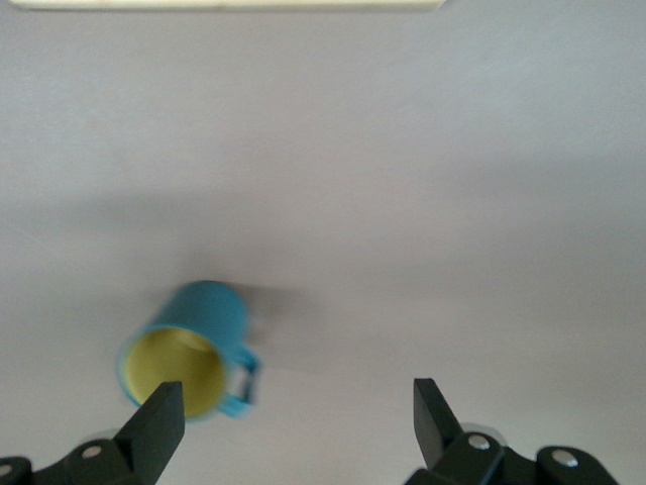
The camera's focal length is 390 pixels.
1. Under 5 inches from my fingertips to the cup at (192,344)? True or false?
false
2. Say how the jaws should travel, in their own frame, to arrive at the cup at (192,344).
4.0 inches left, 1.8 inches down, 6.6 inches forward
